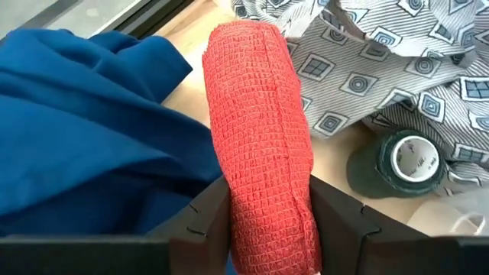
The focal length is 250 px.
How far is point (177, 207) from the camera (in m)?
0.173
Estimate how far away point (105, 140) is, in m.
0.130
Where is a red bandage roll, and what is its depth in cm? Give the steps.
Pixel: (260, 131)
Edges: (217, 156), (310, 142)
Size in the image = √((310 − 217)² + (156 − 142)²) = 94 px
Real size ≈ 3.7 cm
Distance from the camera = focal length × real size ÷ size in the image = 250 × 3.7 ÷ 94 = 9.8 cm
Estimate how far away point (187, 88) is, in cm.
22.7
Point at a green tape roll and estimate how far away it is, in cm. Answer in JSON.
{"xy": [401, 160], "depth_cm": 16.2}
